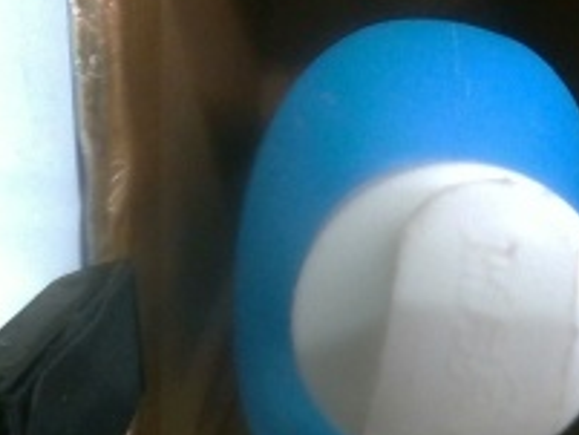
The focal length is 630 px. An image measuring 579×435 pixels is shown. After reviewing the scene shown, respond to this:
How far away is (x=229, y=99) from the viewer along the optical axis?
0.586 feet

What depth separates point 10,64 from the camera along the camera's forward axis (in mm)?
263

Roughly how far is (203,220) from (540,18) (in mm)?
121

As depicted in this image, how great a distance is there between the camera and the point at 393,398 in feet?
0.20

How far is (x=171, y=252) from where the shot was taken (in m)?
0.13

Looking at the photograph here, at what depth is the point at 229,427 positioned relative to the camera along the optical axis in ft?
0.61

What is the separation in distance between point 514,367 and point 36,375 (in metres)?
0.05

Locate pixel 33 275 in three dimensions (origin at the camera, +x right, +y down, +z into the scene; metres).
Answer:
(-0.113, 0.026, 0.278)

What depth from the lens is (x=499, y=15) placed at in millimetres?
235

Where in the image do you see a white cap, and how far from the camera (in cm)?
[453,321], 5.8 cm

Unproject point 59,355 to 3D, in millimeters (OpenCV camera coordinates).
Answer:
(-25, 15, 67)

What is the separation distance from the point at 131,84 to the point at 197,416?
9.0 centimetres

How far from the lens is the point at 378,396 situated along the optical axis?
2.37 inches

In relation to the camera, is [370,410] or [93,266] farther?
[93,266]

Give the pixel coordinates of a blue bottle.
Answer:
(419, 168)

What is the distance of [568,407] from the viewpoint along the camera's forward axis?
0.06 meters

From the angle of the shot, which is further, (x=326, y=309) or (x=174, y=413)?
(x=174, y=413)

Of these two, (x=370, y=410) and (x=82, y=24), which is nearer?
(x=370, y=410)

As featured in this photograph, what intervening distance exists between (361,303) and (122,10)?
6.1 cm
